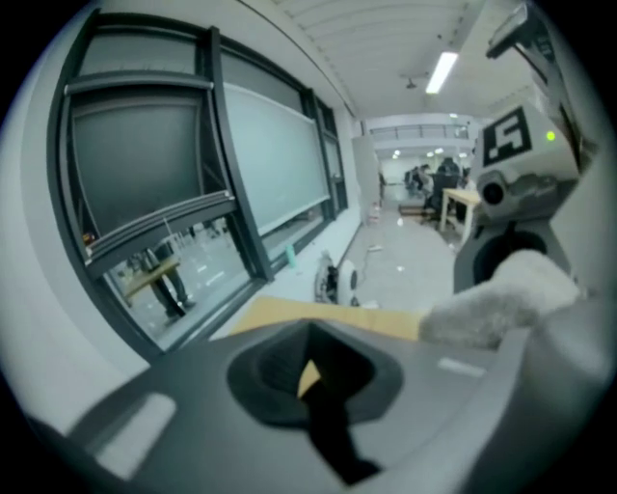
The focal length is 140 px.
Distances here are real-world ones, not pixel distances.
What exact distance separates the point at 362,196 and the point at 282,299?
2623 mm

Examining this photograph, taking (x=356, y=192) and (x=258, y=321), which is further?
(x=356, y=192)

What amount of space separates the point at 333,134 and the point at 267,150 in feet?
5.14

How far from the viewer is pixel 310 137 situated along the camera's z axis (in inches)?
62.60

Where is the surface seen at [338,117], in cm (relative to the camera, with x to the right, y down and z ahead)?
(48.8, -223.8, 201.4)

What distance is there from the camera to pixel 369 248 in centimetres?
191.3

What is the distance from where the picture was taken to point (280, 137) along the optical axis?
46.14 inches

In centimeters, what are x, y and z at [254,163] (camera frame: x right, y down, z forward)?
(-43.1, -62.8, 98.0)

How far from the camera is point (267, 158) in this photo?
1.08m

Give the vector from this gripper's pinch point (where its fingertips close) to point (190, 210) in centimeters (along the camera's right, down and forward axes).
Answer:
(-61.2, -23.0, 48.9)

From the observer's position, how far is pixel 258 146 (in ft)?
3.26

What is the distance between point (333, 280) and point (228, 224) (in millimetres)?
941

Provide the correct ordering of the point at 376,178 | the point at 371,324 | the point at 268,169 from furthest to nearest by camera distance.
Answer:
the point at 376,178 → the point at 268,169 → the point at 371,324

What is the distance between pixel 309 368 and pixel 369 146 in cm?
292.1

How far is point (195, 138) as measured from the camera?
0.69m

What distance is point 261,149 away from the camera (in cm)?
102.0

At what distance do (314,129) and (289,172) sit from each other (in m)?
0.93

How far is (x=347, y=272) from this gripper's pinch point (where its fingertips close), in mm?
1094

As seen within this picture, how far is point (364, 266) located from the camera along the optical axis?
1609 mm

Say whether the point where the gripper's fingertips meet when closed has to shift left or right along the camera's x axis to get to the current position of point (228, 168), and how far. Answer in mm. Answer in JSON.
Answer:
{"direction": "left", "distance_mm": 507}

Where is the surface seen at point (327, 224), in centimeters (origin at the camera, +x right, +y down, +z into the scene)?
(23.5, -30.7, 203.4)

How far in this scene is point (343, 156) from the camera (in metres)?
2.30

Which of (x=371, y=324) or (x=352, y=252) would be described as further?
(x=352, y=252)

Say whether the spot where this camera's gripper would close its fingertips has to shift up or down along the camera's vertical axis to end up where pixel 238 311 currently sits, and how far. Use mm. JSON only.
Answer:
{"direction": "down", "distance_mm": 393}

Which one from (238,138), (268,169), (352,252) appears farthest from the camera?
(352,252)

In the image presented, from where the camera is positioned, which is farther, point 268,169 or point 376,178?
point 376,178

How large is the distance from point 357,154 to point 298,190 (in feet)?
5.31
